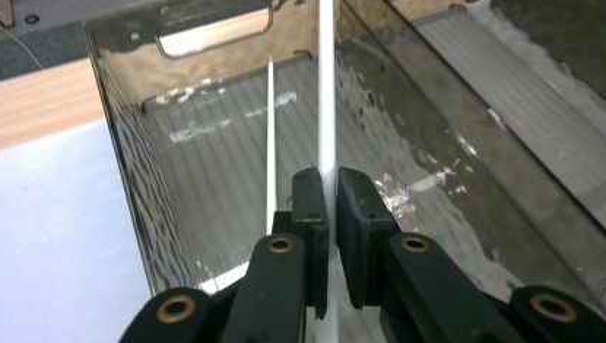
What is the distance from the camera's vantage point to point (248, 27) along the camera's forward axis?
241 millimetres

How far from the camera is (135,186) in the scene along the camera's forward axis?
0.475 feet

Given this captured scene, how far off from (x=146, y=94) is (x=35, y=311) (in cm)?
15.8

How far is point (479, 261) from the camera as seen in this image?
0.584 feet

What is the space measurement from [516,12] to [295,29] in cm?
21.4

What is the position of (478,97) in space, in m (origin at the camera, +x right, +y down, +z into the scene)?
(0.093, -0.040, 0.169)

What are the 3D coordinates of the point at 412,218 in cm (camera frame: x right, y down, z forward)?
(7.4, 3.2, 21.4)

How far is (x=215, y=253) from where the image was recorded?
198 mm

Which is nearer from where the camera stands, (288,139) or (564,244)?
(564,244)

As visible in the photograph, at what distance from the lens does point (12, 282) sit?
0.610 ft

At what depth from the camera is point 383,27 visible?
21.1 centimetres

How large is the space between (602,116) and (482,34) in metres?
0.12

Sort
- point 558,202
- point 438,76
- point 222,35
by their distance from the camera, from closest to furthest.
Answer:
1. point 558,202
2. point 438,76
3. point 222,35

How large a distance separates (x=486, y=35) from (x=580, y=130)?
11.9cm

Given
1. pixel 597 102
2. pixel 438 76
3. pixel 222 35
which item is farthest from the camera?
pixel 597 102

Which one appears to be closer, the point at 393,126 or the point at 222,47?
the point at 393,126

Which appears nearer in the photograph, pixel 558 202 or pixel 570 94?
pixel 558 202

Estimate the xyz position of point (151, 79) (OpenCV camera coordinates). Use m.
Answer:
(-0.115, -0.070, 0.239)

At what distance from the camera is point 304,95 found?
0.851 feet

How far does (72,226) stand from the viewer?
203 mm

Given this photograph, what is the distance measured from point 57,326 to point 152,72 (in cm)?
17.3

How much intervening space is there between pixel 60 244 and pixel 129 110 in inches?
3.74

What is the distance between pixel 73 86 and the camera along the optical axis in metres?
0.28
